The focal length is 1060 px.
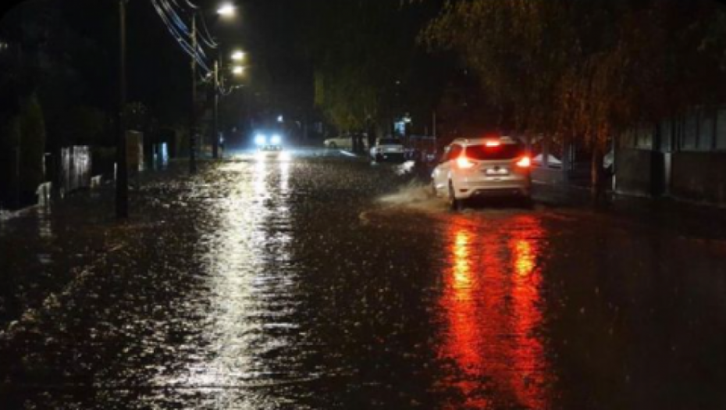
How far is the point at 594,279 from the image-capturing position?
1295 cm

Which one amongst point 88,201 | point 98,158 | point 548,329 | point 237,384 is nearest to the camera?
point 237,384

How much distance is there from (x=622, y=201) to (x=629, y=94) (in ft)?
15.4

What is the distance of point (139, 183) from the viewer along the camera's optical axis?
35.2 m

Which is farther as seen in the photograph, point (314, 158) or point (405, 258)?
point (314, 158)

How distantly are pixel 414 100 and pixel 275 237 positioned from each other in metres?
34.8

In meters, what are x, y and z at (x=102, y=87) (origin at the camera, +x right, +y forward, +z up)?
(-12.01, 48.91, 5.40)

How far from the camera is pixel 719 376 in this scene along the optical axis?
26.0ft

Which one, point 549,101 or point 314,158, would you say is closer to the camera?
point 549,101

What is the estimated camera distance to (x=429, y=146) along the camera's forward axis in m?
57.8

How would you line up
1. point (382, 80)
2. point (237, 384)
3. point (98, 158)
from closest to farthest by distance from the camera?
point (237, 384) < point (98, 158) < point (382, 80)

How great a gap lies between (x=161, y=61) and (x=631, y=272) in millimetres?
43785

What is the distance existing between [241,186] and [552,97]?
42.3 feet

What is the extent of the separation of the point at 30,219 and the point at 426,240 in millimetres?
8551

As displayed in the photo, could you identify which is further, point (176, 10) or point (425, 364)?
point (176, 10)

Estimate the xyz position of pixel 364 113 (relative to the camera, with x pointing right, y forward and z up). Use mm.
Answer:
(116, 63250, 5448)

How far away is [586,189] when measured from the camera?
30328 mm

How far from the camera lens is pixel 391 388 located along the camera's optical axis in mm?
7680

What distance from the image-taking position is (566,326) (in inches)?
389

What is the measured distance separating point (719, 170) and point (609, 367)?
15.7 m

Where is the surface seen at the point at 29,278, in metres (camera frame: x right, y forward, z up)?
(-4.22, 13.42, -0.93)

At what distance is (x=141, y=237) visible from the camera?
1853 centimetres

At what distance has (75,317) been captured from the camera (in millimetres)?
10844
